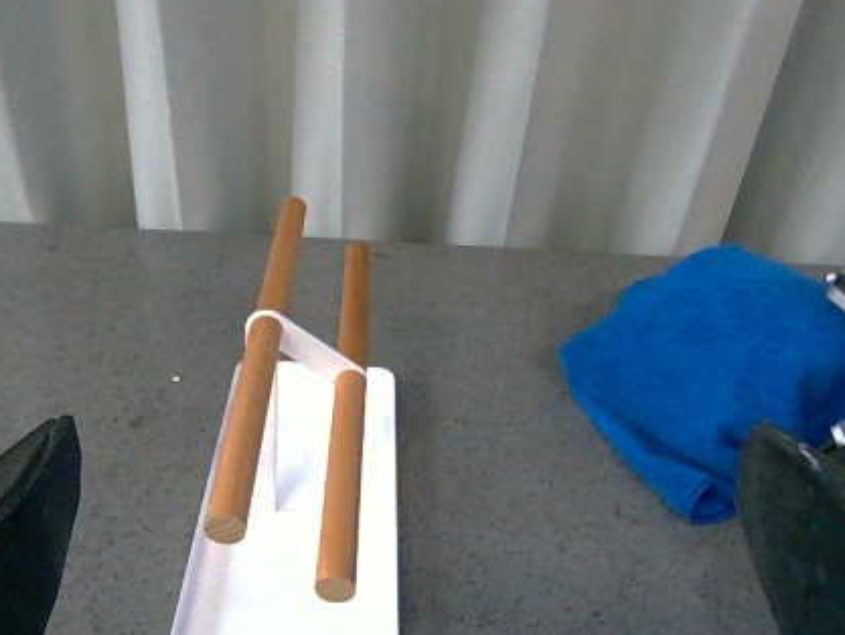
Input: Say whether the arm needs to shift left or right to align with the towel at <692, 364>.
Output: right
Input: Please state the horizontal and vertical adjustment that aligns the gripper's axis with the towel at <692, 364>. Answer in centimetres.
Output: 21.5 centimetres to the right, then 22.1 centimetres down
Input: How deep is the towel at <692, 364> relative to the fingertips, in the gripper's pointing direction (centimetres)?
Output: about 32.4 centimetres
